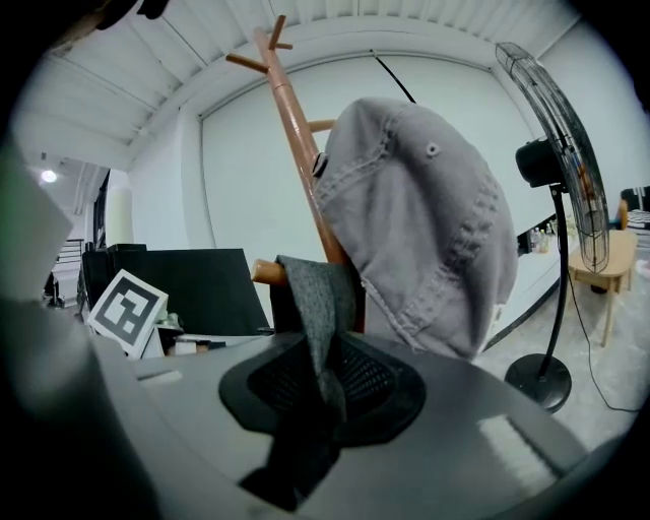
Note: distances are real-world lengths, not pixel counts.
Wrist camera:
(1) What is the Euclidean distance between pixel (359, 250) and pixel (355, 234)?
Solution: 1 centimetre
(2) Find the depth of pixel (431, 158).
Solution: 6 centimetres
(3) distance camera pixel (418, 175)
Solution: 7 centimetres
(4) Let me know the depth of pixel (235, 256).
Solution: 40 centimetres
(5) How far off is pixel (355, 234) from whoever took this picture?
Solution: 9 centimetres
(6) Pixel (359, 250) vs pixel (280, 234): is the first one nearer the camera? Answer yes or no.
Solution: yes
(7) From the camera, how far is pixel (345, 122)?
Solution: 9 centimetres
